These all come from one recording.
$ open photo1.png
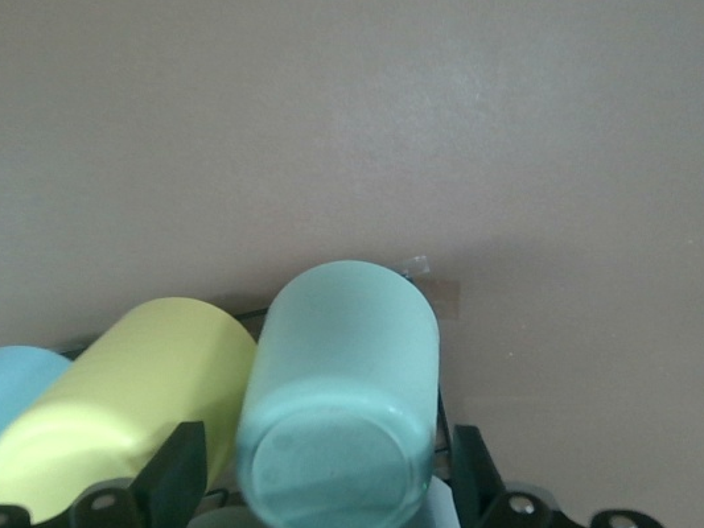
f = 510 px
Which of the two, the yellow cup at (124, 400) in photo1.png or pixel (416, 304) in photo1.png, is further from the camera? pixel (416, 304) in photo1.png
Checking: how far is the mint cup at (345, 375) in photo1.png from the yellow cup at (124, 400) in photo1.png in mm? around 65 mm
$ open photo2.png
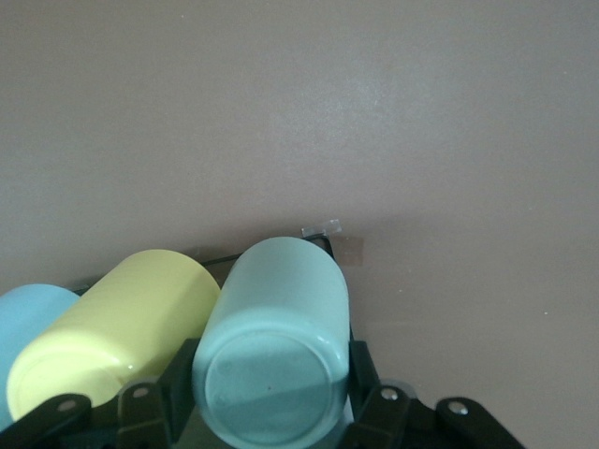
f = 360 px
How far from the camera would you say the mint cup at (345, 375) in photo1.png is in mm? around 141 mm
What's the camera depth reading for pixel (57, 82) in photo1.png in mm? around 289 mm
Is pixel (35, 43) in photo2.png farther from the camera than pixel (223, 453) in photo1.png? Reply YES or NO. YES
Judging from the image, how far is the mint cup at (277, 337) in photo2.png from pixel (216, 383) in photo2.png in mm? around 28 mm
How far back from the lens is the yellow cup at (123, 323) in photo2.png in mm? around 143 mm
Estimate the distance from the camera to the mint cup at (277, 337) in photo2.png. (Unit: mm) around 124 mm
